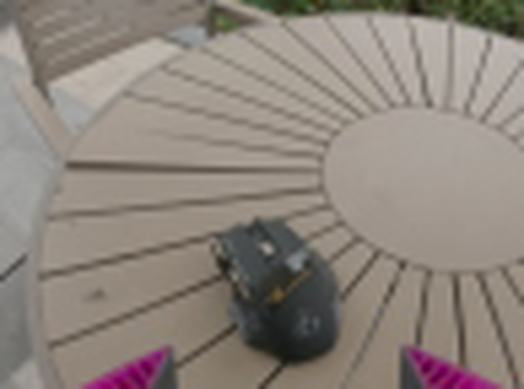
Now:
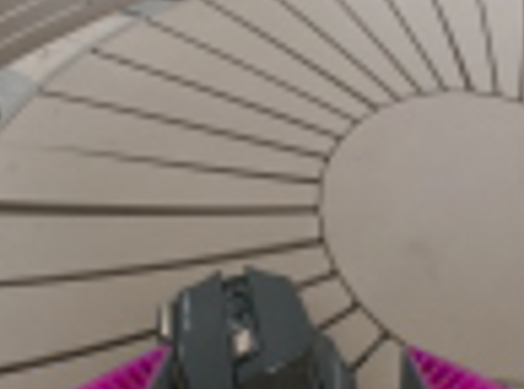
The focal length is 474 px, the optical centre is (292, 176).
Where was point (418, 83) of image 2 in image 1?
[393, 101]
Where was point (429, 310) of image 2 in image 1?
[383, 229]
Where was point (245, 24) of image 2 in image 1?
[273, 55]
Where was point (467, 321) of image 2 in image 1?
[406, 236]
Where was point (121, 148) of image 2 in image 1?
[191, 134]
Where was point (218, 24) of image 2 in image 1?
[253, 54]
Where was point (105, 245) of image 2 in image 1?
[186, 189]
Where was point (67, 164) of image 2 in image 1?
[154, 142]
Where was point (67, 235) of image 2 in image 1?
[159, 183]
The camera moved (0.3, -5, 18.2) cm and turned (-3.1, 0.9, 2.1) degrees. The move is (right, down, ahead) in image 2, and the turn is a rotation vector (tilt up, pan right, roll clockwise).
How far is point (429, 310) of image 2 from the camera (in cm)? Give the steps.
Match in image 1: (383, 229)
Lens distortion: too large to triangulate
Estimated depth ≈ 24.0 cm
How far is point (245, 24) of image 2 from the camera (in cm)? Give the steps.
Match in image 1: (273, 55)
Lens distortion: too large to triangulate
Estimated depth ≈ 46.2 cm
